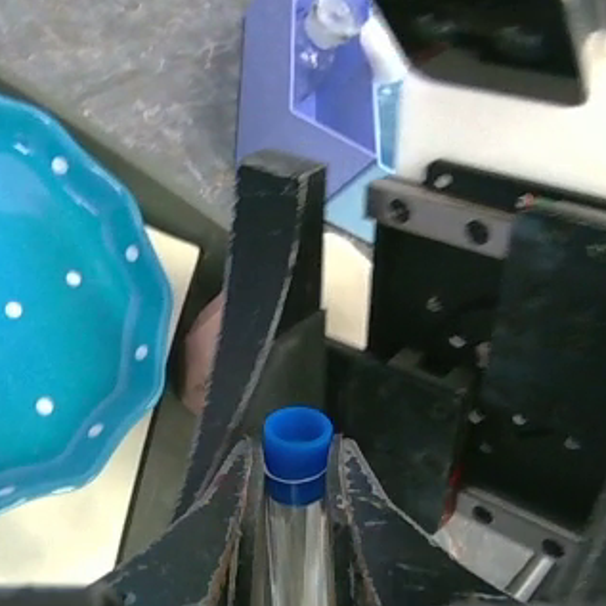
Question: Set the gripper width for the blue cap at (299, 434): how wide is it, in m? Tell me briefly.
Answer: The width of the blue cap at (299, 434) is 0.011 meters.

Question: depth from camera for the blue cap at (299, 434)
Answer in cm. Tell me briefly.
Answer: Looking through the camera, the blue cap at (299, 434) is about 14.0 centimeters away.

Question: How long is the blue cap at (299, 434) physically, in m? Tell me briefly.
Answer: The overall length of the blue cap at (299, 434) works out to 0.018 meters.

